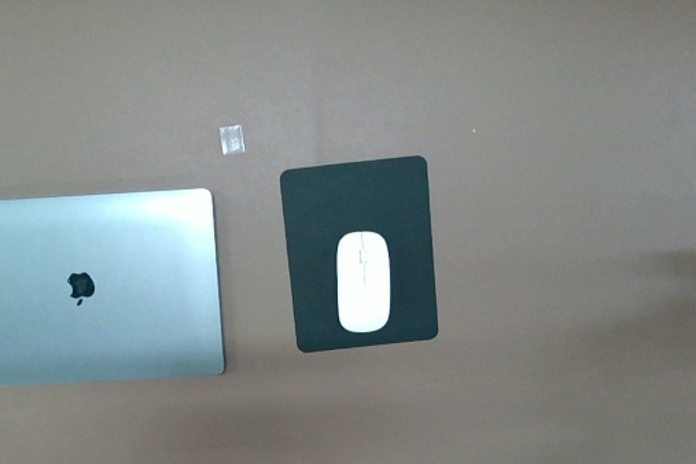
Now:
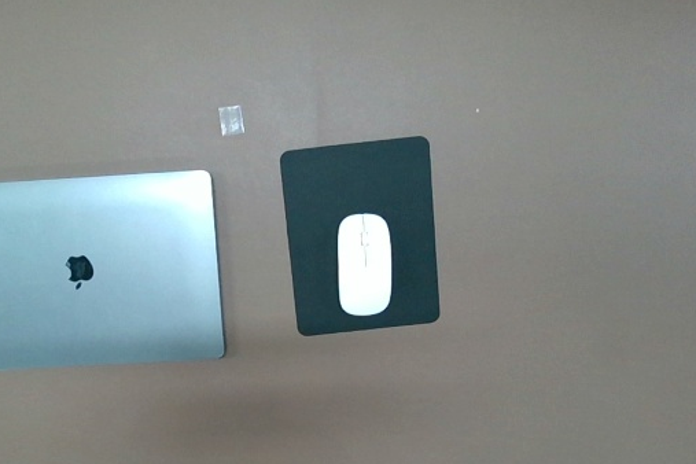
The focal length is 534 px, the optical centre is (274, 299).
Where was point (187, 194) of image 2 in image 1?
[188, 212]
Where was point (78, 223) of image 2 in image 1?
[80, 240]
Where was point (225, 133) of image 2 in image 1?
[226, 152]
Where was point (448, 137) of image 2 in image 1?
[445, 157]
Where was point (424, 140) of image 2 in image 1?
[422, 160]
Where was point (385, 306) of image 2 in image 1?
[384, 323]
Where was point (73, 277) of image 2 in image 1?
[74, 294]
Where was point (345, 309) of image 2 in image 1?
[344, 326]
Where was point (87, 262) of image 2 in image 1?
[88, 279]
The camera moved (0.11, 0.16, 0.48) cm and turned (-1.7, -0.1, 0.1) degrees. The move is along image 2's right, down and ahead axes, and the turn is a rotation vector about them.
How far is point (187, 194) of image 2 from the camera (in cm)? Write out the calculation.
Same point in image 1: (188, 212)
Lens distortion: small
Without the rotation = (188, 212) rotated by (1.7, 0.1, -0.1) degrees = (188, 196)
Shift in y = 196 − 194 = 2 px, too small to triangulate
Depth ≈ 57.6 cm
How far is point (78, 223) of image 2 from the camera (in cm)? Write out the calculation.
Same point in image 1: (80, 240)
Lens distortion: small
Without the rotation = (80, 240) rotated by (1.7, 0.1, -0.1) degrees = (80, 224)
Shift in x = 80 − 78 = 2 px, too small to triangulate
Depth ≈ 58.2 cm
